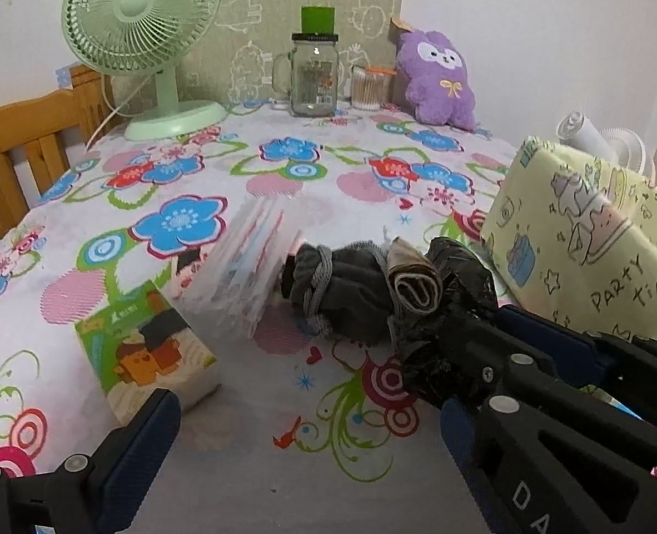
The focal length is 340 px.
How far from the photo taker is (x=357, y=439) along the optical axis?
136 millimetres

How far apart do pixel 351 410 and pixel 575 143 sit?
2.584ft

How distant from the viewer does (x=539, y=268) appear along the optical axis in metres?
0.181

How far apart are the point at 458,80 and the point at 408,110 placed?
11.4 cm

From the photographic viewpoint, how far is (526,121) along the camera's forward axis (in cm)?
70.5

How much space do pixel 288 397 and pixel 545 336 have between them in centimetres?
11.6

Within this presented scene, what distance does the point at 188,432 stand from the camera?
0.131m

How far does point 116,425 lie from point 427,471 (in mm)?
146

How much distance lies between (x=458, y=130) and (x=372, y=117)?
15.2cm

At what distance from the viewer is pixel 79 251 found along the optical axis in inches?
8.88

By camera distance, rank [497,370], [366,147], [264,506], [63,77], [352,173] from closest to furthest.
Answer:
[497,370], [264,506], [352,173], [366,147], [63,77]

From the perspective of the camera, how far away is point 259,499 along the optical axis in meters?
0.112

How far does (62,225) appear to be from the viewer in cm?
25.6

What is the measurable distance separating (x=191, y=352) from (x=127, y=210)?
0.208 metres

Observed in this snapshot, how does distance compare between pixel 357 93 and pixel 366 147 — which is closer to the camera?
pixel 366 147

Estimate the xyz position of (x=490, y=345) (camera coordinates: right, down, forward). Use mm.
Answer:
(54, 25, 103)

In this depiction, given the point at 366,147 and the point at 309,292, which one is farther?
the point at 366,147

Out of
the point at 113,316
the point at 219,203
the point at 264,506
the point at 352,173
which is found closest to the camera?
the point at 264,506

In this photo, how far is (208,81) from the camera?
554 mm

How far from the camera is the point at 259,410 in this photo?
0.144 m

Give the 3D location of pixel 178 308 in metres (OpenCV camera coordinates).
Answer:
(-0.088, 0.024, 0.186)

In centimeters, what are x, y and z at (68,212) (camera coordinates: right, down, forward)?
(-26.6, -6.4, 27.5)

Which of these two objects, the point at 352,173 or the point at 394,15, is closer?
the point at 352,173
